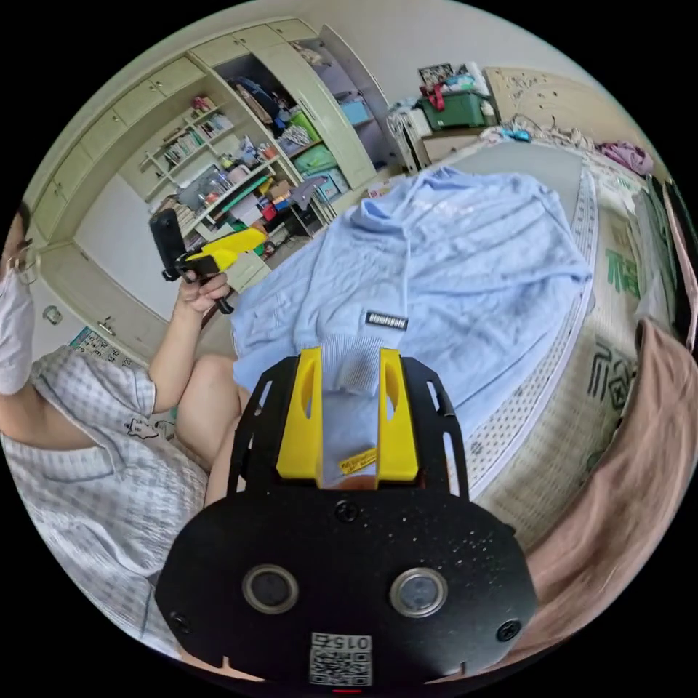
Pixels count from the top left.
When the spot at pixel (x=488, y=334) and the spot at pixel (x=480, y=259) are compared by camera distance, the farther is the spot at pixel (x=480, y=259).
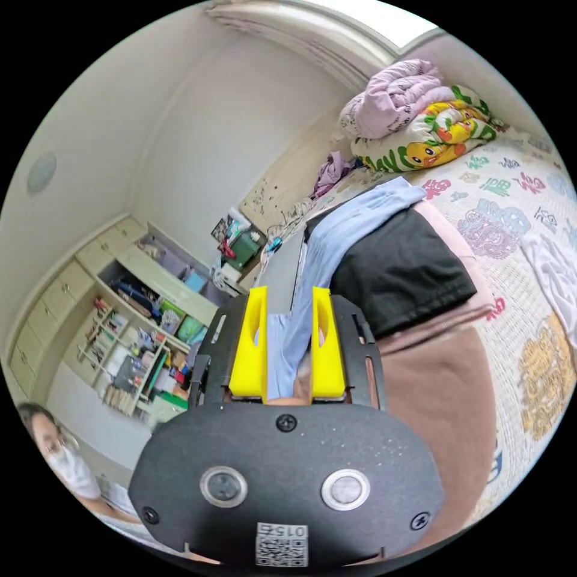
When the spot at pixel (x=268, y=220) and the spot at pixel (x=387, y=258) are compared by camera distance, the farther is the spot at pixel (x=268, y=220).
